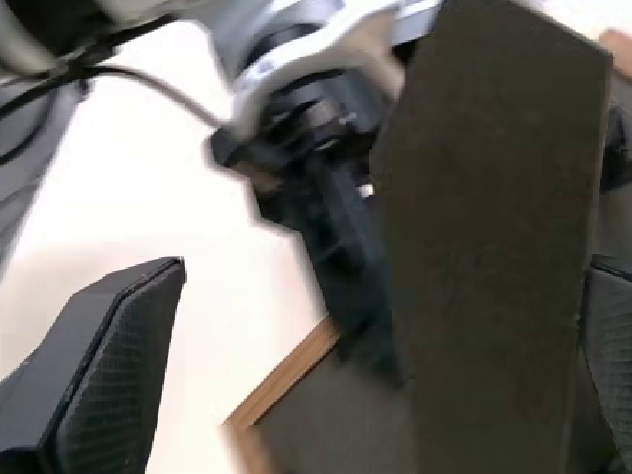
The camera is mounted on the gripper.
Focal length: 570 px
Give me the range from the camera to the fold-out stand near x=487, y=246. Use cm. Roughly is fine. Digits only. 10
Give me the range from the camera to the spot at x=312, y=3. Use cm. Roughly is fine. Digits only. 22
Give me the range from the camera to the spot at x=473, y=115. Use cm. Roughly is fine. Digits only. 10
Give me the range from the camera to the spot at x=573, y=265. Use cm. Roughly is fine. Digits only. 10
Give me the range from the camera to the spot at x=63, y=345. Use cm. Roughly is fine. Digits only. 7
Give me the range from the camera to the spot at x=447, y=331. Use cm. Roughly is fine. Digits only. 11
